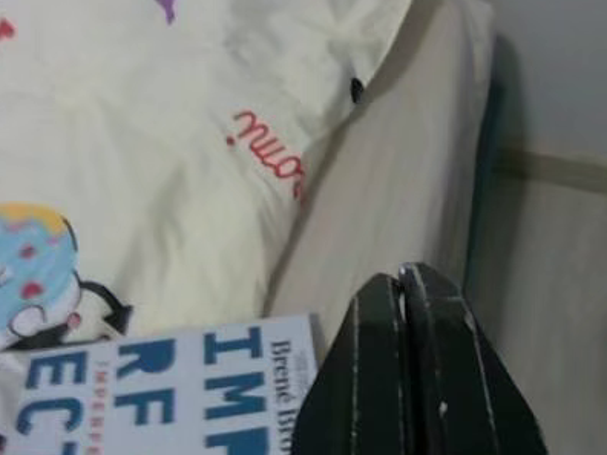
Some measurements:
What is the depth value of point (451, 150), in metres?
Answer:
About 0.542 metres.
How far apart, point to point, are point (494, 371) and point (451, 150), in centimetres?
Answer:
Approximately 48.6 centimetres.
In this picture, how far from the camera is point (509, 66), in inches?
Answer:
29.0 inches from the camera.
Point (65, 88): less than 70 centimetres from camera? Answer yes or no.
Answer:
yes
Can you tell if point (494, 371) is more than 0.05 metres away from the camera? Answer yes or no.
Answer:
yes
